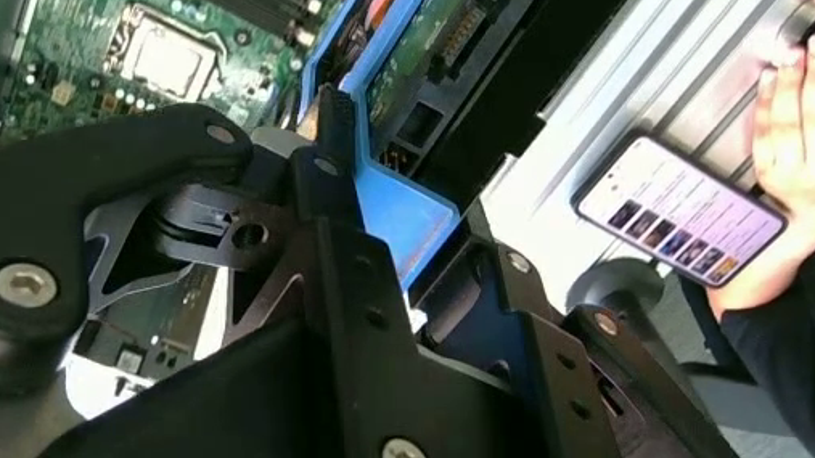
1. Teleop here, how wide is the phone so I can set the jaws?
Somewhere near 3.1 in.
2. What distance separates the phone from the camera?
That's 18.7 in.
